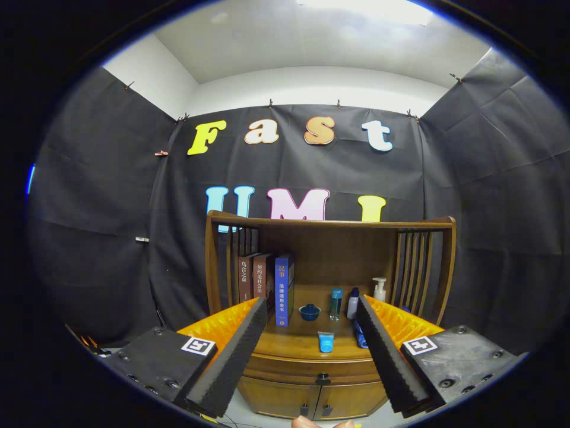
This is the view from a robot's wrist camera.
**Question:** depth of the spot at column 234, row 114
Round it.
**Answer:** About 136cm

**Question:** How far away does the light blue cup at column 325, row 342 sit from the point where this was shot? Round it.
**Answer:** About 39cm

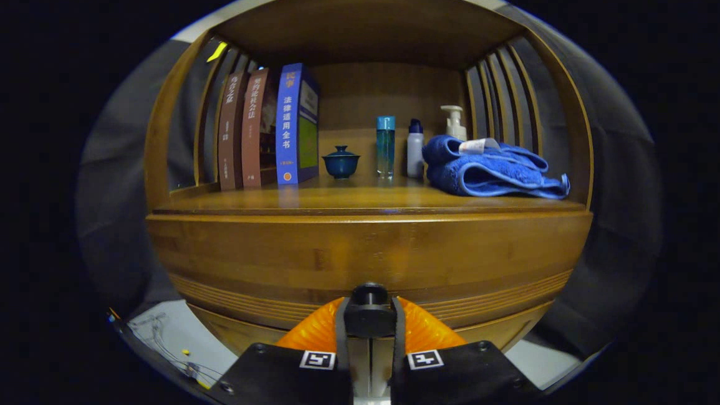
**Question:** depth of the spot at column 462, row 236
Round it.
**Answer:** About 13cm

**Question:** How far away does the dark drawer knob at column 368, row 293 sit from the point where this was shot? Round it.
**Answer:** About 13cm

